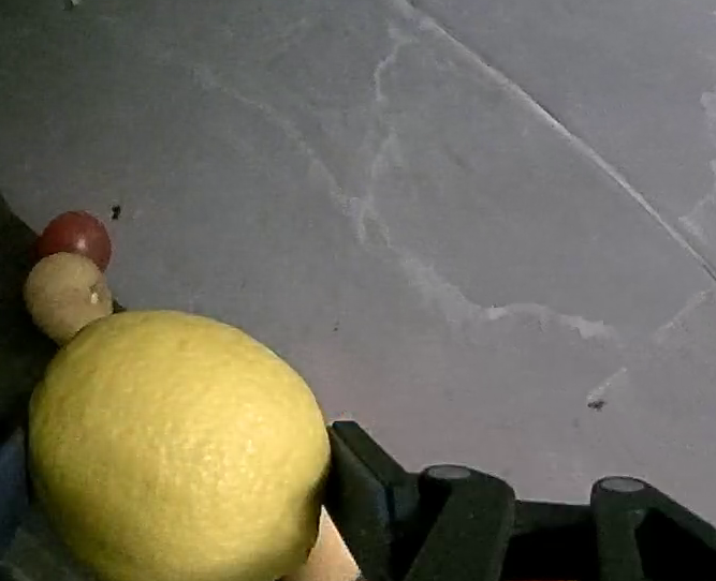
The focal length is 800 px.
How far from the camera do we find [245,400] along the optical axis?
0.398 feet

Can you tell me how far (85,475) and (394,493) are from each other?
47 millimetres

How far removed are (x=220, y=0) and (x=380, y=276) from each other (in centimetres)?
9.9

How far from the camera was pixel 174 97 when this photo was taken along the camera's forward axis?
24.2cm

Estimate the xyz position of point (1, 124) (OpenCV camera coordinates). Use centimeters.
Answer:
(-12.6, -6.0, 25.9)

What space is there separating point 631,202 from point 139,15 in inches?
6.36

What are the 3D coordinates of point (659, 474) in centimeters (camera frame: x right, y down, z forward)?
(10.7, 6.3, 25.7)

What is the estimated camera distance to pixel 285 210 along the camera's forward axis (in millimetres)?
250

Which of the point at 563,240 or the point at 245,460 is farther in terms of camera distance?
the point at 563,240

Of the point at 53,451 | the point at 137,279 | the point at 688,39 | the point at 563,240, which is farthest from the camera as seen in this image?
the point at 137,279

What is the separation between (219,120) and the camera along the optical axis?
242 mm

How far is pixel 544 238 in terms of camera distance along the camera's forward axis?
0.770ft

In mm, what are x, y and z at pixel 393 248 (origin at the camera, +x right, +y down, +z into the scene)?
(11, -13, 247)

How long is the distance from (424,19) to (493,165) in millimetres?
46

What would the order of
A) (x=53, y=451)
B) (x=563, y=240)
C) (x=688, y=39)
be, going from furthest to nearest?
(x=563, y=240) > (x=688, y=39) > (x=53, y=451)

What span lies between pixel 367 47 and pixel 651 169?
3.55 inches

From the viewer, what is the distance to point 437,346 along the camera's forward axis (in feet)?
0.843

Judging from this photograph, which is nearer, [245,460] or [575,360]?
[245,460]

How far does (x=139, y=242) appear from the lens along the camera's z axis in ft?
0.872

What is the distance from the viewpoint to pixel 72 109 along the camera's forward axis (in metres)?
0.251

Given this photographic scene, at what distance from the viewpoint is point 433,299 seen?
25.1cm

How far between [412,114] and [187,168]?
0.249 feet
